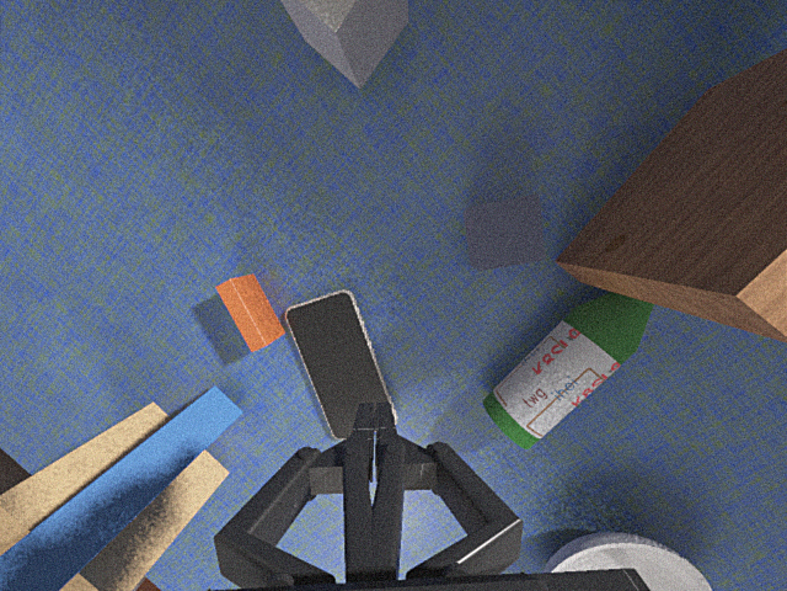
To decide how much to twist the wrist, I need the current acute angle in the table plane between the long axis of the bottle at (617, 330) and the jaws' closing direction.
51°
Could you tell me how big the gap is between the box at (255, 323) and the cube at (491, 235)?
20.0 cm
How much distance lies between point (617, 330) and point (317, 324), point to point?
25.7 cm
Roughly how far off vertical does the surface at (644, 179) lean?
0°
